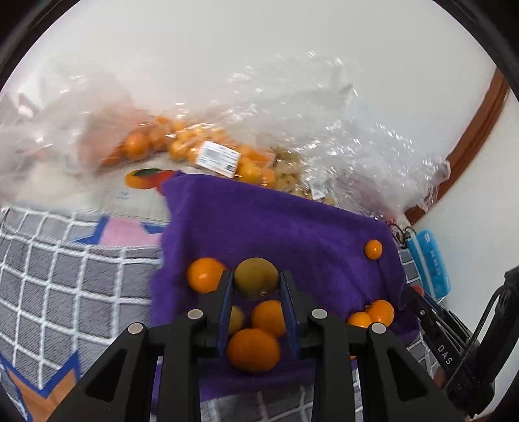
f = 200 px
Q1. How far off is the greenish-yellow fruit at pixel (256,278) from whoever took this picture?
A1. 10.9 centimetres

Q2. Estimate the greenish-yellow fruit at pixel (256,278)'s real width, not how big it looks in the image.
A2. 2.5 centimetres

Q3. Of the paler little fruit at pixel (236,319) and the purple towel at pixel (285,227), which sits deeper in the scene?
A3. the purple towel

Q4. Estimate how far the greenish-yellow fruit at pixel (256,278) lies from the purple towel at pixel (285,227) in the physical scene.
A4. 15.3 centimetres

